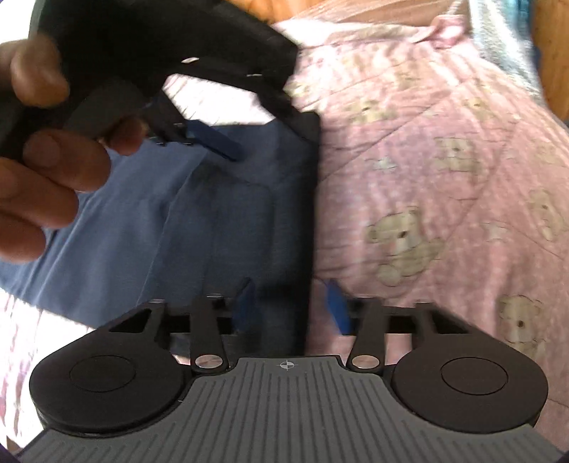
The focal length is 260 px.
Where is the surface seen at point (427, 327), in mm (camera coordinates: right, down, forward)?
(42, 31, 69)

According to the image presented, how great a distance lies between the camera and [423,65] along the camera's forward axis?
367mm

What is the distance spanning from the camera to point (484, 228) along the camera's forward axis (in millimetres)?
172

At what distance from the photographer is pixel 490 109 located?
271 mm

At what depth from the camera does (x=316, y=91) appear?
327 millimetres

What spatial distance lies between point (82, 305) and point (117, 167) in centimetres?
18.6

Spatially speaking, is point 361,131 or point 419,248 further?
point 361,131

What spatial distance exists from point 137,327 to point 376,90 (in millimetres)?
365

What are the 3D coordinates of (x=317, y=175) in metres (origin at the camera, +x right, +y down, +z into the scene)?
(0.024, -0.044, 0.230)

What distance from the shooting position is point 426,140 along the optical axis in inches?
9.47

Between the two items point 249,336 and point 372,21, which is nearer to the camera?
point 249,336

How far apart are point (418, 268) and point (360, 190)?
0.267 feet

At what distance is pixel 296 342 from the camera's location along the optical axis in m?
0.147

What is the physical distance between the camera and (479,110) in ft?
0.883

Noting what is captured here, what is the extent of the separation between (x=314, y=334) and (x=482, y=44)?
2.357ft

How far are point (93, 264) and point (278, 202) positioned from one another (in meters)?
0.191

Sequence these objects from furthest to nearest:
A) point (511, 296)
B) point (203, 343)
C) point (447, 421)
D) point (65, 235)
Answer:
point (65, 235) > point (511, 296) > point (203, 343) > point (447, 421)

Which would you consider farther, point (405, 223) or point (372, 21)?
point (372, 21)

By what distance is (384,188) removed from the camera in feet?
0.692

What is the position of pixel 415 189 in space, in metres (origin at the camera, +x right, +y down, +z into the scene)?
(0.106, -0.031, 0.206)

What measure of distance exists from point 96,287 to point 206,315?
18.6cm

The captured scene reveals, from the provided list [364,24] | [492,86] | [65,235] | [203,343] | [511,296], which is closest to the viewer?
[203,343]

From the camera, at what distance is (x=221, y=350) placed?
62 mm
